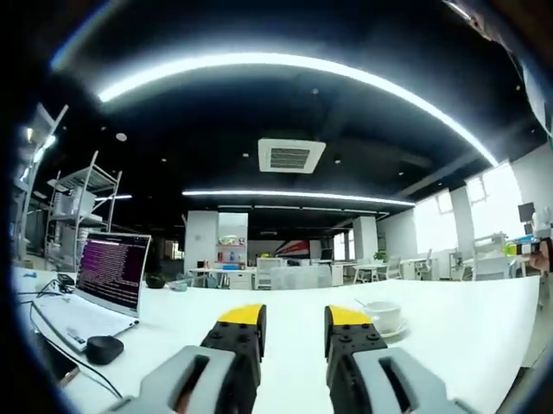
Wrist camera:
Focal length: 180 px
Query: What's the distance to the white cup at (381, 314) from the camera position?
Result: It's 32.2 centimeters away.
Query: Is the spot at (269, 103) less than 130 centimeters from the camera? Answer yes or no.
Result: no
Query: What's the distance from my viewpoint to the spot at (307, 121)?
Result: 211.2 centimeters or so.
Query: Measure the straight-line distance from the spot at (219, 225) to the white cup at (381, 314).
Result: roughly 425.6 centimeters
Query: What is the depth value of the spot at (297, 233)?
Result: 576.3 centimeters, roughly.
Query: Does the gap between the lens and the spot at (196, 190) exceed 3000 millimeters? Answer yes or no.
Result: yes
